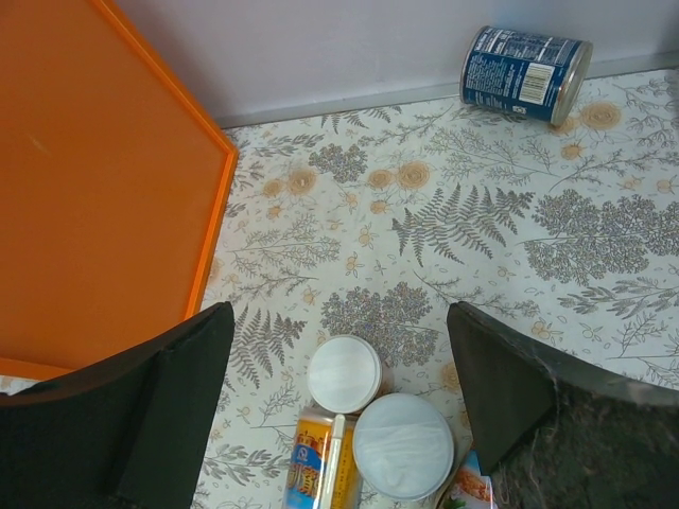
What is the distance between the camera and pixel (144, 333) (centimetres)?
Relative to the camera, pixel (144, 333) sits at a depth of 44.3 cm.
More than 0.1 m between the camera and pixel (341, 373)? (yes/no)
Yes
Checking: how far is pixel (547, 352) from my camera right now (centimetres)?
Pixel (547, 352) is at a depth of 9.6 cm.
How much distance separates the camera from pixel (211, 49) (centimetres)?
Relative to the camera, pixel (211, 49) sits at a depth of 53.6 cm.
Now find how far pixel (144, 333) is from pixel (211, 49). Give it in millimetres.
distance from pixel (211, 49) to pixel (144, 333) is roughly 368 mm
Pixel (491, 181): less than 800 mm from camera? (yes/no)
Yes
